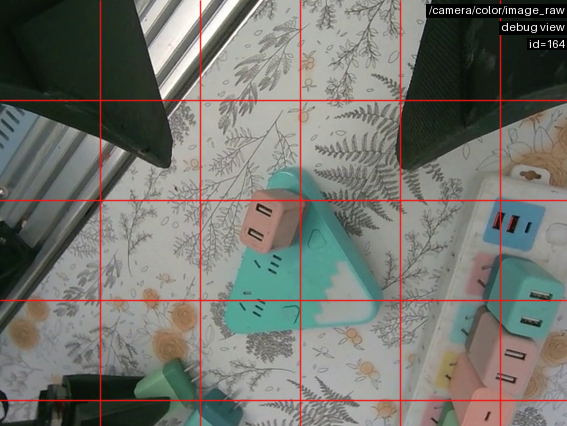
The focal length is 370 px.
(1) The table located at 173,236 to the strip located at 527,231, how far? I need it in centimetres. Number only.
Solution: 29.7
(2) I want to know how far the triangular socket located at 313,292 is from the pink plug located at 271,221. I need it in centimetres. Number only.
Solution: 8.0
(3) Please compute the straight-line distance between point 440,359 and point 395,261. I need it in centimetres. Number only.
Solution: 8.4
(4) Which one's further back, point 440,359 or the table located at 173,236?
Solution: table located at 173,236
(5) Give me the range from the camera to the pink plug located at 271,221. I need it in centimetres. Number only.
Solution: 24.2
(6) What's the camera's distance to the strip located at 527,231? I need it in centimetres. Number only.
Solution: 25.7
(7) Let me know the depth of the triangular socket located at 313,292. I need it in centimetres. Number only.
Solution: 28.8
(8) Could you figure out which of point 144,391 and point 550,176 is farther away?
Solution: point 144,391
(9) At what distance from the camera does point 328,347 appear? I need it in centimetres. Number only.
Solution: 34.2
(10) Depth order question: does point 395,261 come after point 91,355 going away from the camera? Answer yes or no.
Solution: no
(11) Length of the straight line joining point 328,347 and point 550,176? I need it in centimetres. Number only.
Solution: 23.4
